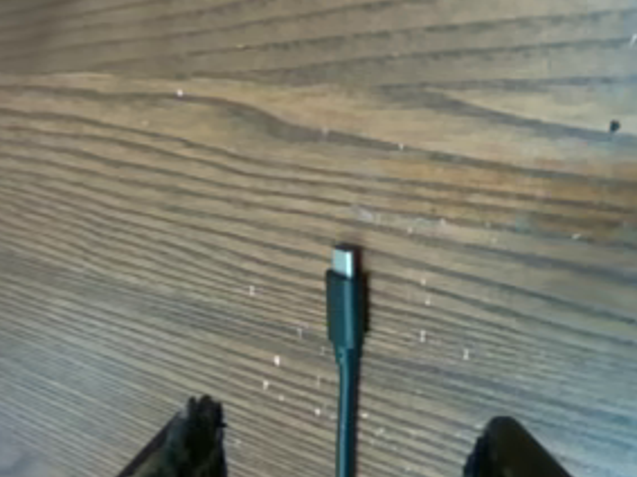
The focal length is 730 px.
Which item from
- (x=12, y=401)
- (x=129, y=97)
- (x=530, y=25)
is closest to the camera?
(x=530, y=25)

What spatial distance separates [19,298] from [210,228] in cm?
11.8

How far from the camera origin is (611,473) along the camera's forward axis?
175mm

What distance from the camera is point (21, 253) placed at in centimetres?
30.0

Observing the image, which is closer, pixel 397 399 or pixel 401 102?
pixel 401 102

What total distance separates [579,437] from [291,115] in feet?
0.371

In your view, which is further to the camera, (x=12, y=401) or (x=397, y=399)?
(x=12, y=401)

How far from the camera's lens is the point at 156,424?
27.3 centimetres

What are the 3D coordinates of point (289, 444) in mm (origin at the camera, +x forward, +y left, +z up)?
(236, 9, -64)

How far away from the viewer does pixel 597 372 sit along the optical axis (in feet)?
0.561

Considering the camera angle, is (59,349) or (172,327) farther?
(59,349)

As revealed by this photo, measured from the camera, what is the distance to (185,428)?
0.088m

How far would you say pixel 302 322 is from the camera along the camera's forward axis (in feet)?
0.725

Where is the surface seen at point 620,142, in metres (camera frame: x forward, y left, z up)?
(0.155, -0.066, 0.021)

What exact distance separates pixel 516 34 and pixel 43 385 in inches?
9.55

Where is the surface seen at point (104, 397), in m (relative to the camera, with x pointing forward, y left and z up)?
(0.288, 0.081, -0.060)

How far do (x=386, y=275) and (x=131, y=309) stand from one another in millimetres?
109

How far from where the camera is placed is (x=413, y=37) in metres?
0.178

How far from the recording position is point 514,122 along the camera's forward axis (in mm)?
168

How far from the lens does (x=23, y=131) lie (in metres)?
0.281

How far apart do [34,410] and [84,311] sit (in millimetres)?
65

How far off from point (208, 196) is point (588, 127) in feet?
0.396

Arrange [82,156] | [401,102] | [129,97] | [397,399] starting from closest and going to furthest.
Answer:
[401,102]
[397,399]
[129,97]
[82,156]
